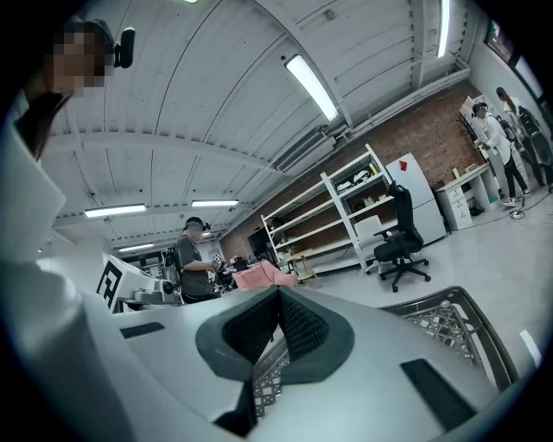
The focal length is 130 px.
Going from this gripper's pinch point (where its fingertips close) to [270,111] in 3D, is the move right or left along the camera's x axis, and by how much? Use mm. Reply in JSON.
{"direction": "left", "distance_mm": 103}

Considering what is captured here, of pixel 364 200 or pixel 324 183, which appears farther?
pixel 324 183

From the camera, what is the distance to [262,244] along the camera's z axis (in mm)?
4173

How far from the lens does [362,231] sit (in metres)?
2.04

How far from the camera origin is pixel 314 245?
10.881 feet

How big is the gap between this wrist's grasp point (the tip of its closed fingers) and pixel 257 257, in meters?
4.56

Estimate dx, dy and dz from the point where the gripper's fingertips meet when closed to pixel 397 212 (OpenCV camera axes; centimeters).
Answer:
(152.6, -17.4, 120.4)

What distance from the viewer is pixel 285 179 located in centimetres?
376.5

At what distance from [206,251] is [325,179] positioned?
540.4 cm

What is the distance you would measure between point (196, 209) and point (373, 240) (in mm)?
4232

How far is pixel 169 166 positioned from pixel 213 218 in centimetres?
308.5

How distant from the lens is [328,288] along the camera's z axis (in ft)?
6.90

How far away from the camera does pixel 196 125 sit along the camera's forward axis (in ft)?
4.66

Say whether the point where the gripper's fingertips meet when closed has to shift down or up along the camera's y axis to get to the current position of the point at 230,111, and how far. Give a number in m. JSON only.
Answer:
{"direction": "up", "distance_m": 1.603}

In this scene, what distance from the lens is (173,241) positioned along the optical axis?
14.521 feet

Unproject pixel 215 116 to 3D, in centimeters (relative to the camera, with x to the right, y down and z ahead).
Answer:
(-86.7, -147.9, 141.6)

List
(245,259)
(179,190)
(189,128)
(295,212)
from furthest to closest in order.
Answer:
(245,259), (295,212), (179,190), (189,128)

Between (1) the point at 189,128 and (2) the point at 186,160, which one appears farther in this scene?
(2) the point at 186,160

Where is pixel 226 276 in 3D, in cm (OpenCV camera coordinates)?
(-211.2, 225.0, 496.8)

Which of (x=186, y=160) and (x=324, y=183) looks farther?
(x=324, y=183)

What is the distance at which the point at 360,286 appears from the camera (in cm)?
164.5

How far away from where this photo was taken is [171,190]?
7.779 feet

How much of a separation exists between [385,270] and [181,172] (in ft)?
12.66

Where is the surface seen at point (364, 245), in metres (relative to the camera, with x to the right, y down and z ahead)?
(1.503, 0.407, 2.023)

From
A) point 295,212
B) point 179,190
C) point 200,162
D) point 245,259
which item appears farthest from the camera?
point 245,259

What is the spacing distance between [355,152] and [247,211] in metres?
3.94

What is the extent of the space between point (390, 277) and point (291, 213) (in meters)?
2.81
